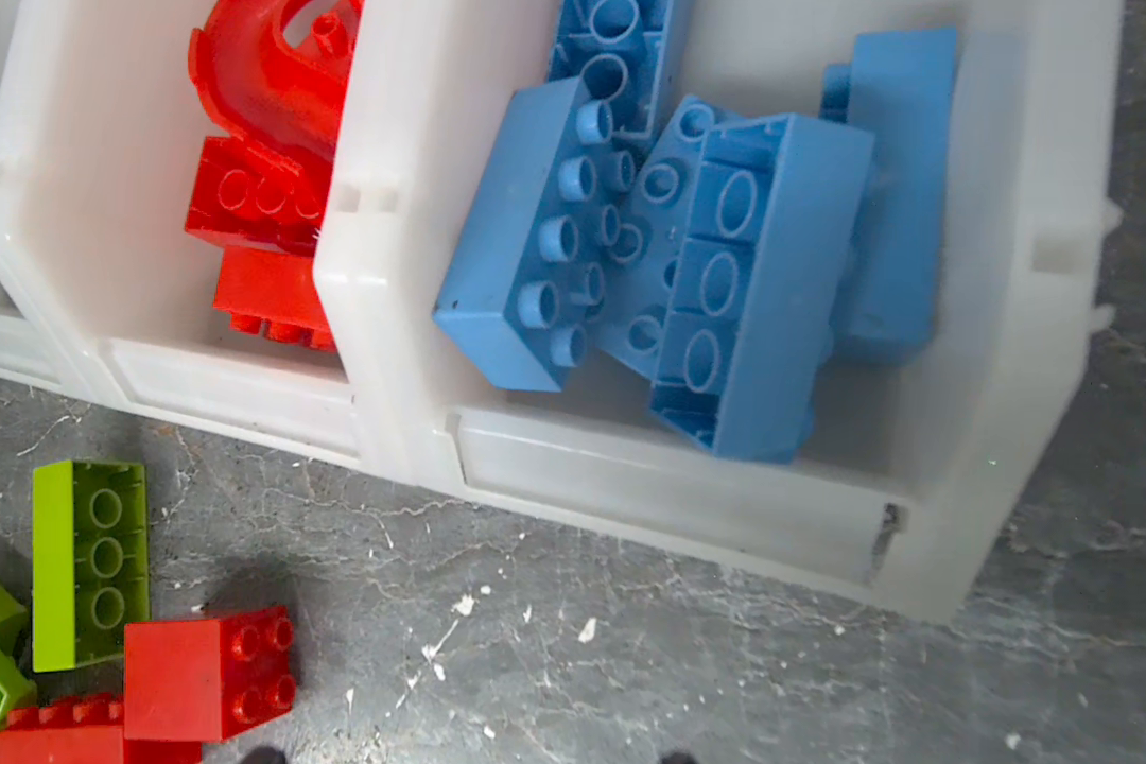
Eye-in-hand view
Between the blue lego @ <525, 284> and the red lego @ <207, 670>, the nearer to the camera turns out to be the blue lego.
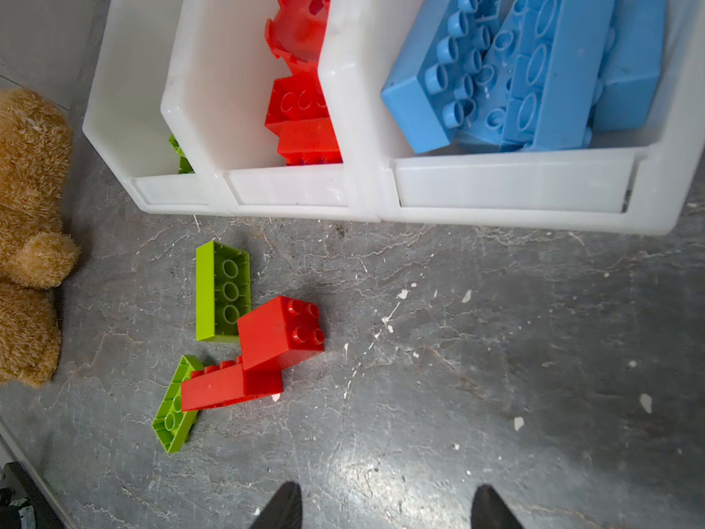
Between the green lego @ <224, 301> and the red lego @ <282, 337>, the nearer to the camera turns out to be the red lego.
